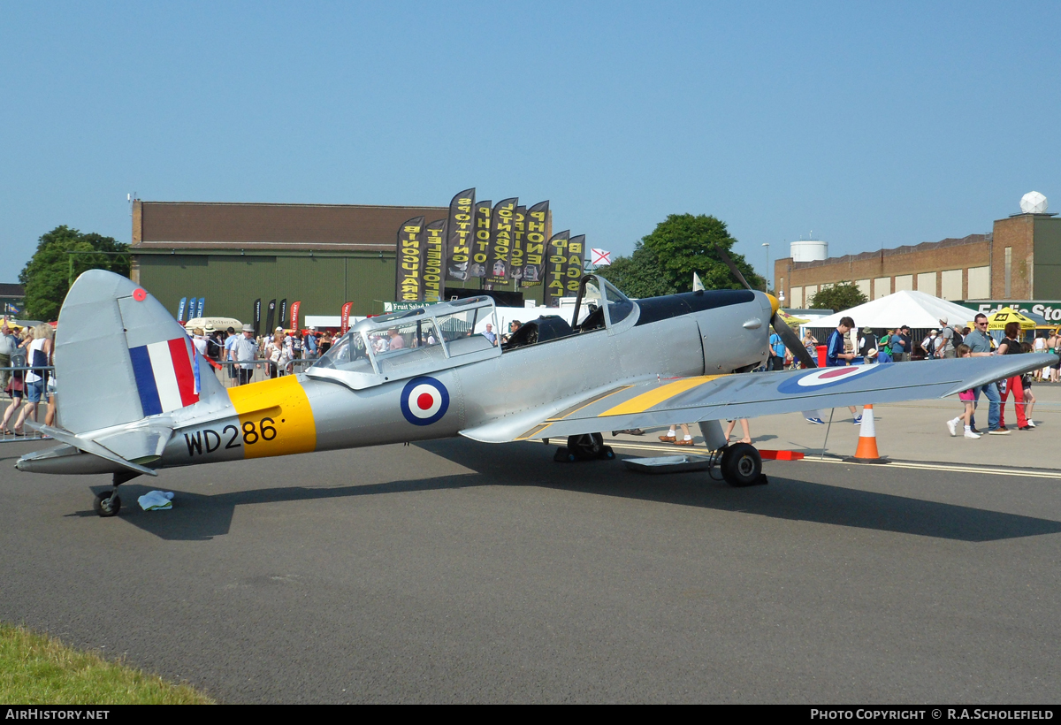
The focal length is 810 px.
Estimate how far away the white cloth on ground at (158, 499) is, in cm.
746.9
